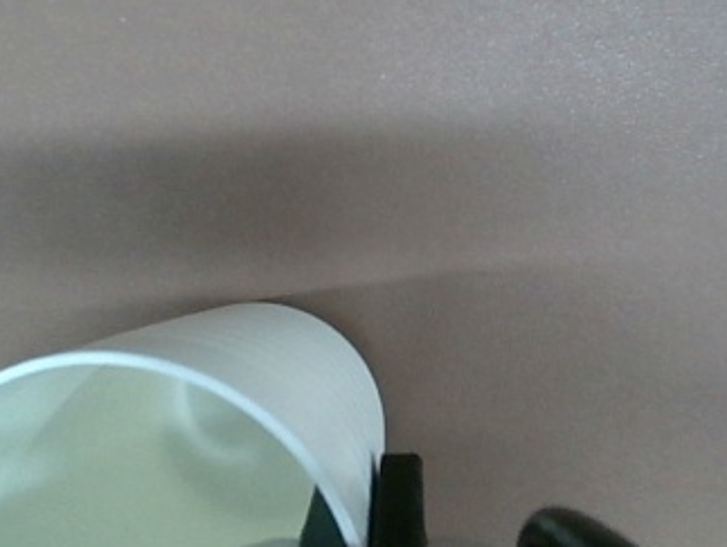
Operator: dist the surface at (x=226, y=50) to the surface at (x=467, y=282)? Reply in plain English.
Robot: They're about 0.076m apart.
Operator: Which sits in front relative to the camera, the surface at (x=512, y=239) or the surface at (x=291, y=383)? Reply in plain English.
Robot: It's the surface at (x=291, y=383).
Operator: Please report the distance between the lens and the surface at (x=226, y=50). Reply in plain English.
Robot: The camera is 0.196m from the surface at (x=226, y=50).
